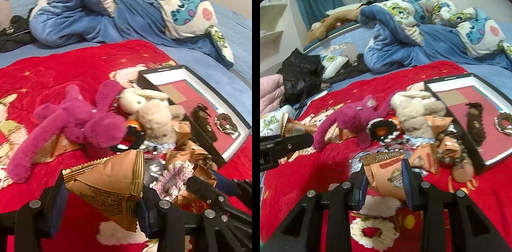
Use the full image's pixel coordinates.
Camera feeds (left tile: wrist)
Query: What's the 3D distance the gold snack pouch located at <111, 188> to the red blanket located at <47, 73>?
Result: 46.2cm.
Query: Compute the depth difference, the surface at <74, 140> minus the surface at <48, 193>.
Result: 15.3cm.
Query: farther from camera: the gold snack pouch located at <111, 188> or the red blanket located at <47, 73>?
Result: The red blanket.
Query: The surface at <15, 179>: less than 11cm from camera? Yes or no?
Result: No.
